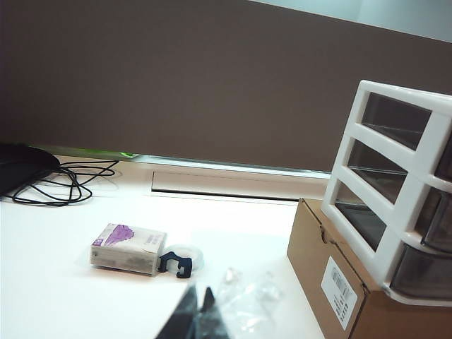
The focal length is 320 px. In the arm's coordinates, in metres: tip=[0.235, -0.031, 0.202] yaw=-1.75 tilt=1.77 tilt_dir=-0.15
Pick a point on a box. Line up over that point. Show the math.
Box: pixel (364, 313)
Where the gripper would land: below the picture
Gap right in the picture ≈ 0.137 m
Gap up in the picture ≈ 0.145 m
Picture right, in the arm's axes = (cos(yaw), sin(yaw)) = (cos(-1.75), sin(-1.75)) = (-0.178, -0.984)
Picture up, in the arm's axes = (-sin(yaw), cos(yaw)) = (0.984, -0.178)
Move = gap right × picture right + gap up × picture up = 0.137 × (-0.178, -0.984) + 0.145 × (0.984, -0.178) = (0.118, -0.161) m
New position = tip + move = (0.235, -0.031) + (0.118, -0.161) = (0.353, -0.192) m
Length of the move = √(0.118² + (-0.161)²) = 0.200 m
Lined up before the move (within 0.02 m)? 0.200 ≥ 0.02, so no
